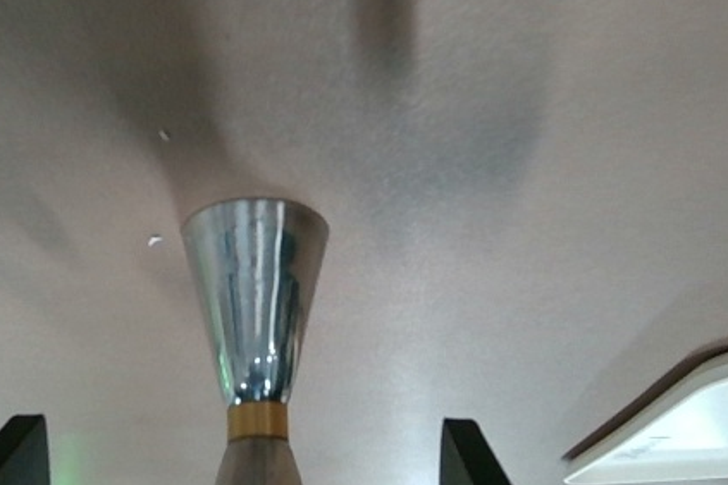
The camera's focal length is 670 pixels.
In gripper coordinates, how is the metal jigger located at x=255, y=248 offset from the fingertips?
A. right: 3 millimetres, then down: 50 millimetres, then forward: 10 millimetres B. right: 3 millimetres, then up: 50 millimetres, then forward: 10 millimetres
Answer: B
